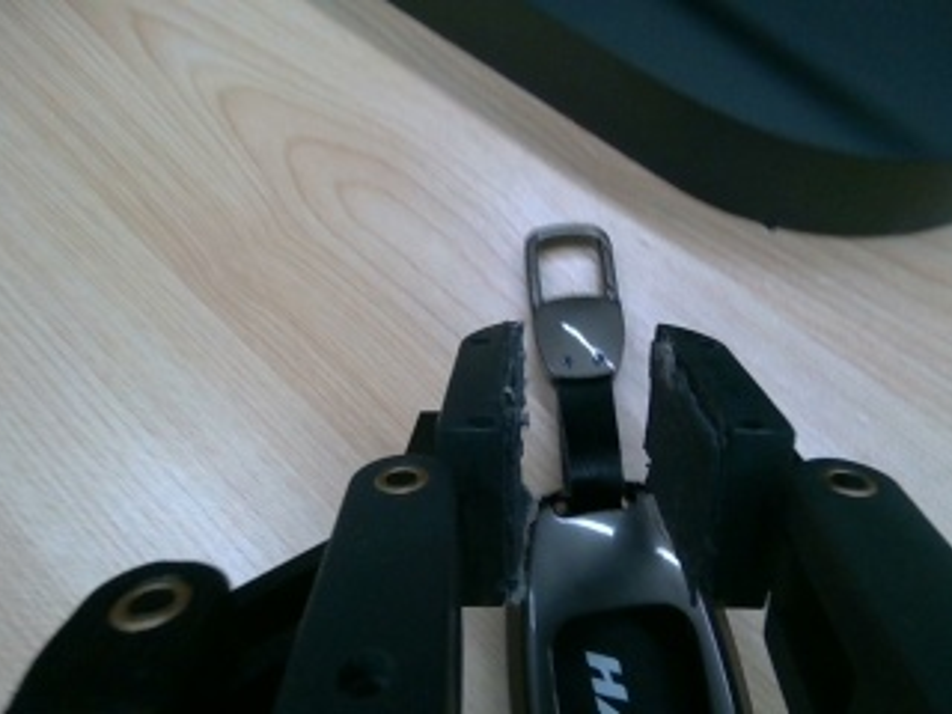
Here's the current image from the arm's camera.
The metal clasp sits 14.7 centimeters from the camera.
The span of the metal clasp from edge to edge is 2.1 centimeters.
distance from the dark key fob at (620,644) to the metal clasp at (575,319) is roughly 7.0 centimeters
